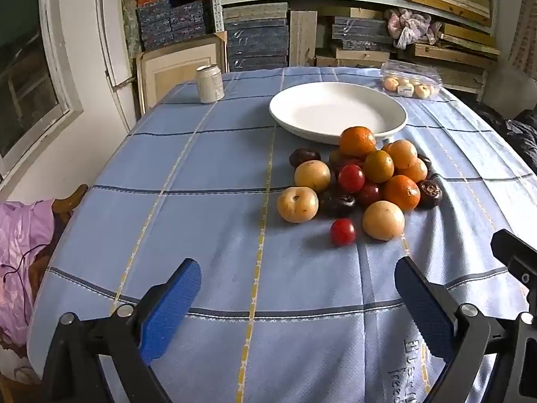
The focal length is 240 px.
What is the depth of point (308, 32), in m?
1.25
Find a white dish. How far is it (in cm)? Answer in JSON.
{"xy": [316, 111], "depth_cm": 45.8}
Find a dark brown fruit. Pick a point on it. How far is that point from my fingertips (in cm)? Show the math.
Where the fingertips would meet: pixel (298, 254), depth ≈ 13.1 cm
Dark brown fruit: pixel (302, 155), depth ≈ 30.6 cm
Forward = object depth − fingertip depth = 30.6 − 13.1 = 17.5 cm
Right of the fingertips ≈ 0.5 cm
Down from the fingertips ≈ -8.0 cm
Total distance = √(forward² + right² + down²) = √(17.5² + 0.5² + (-8.0)²) = 19.2 cm
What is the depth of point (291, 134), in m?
0.41
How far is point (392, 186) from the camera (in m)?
0.26
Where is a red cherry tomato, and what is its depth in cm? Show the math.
Location: (341, 229)
Edges: (339, 219), (345, 244)
Span in the image = √((345 − 339)² + (244 − 219)²) = 26 px
True span ≈ 2.7 cm
Depth = focal length × true span / span in the image = 240 × 2.7 / 26 = 24.9 cm
